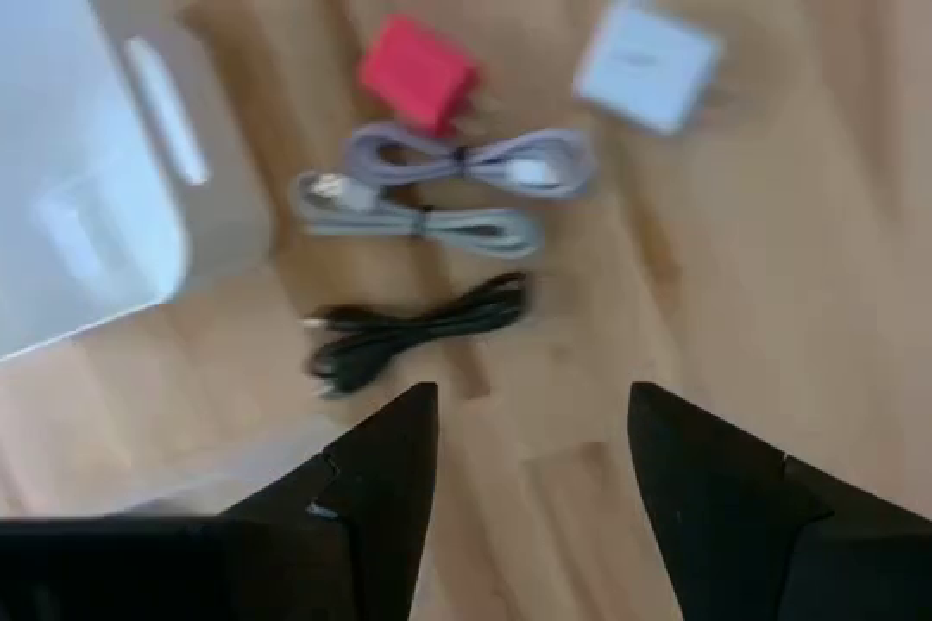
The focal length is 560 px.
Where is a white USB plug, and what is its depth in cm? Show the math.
Location: (653, 54)
Edge pixels: (593, 41), (703, 91)
Span in pixels = √((703 - 593)² + (91 - 41)²) = 121 px
Actual span ≈ 4.8 cm
Distance from the camera = focal length · actual span / span in pixels = 560 · 4.8 / 121 = 22.2 cm
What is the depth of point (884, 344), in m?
0.259
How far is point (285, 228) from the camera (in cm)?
28.7
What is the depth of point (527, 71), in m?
0.255
